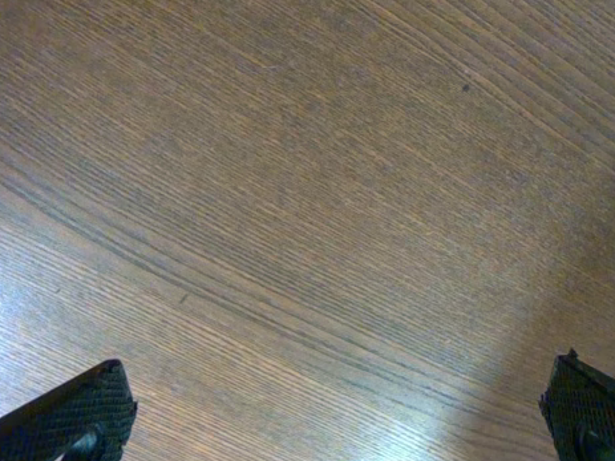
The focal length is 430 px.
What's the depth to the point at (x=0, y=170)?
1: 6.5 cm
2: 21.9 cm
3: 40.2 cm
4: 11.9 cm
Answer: 2
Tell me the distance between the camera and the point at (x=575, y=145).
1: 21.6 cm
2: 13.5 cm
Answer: 1
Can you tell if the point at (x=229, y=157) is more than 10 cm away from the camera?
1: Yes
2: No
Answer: 1
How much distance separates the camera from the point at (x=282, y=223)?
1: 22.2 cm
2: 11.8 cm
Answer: 1
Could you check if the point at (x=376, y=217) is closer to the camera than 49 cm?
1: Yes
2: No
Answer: 1
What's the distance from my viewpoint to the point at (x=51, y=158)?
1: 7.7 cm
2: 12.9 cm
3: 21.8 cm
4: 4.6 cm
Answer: 3
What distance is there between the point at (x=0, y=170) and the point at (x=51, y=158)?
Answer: 2.5 cm
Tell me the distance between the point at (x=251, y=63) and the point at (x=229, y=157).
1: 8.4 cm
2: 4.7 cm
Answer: 2
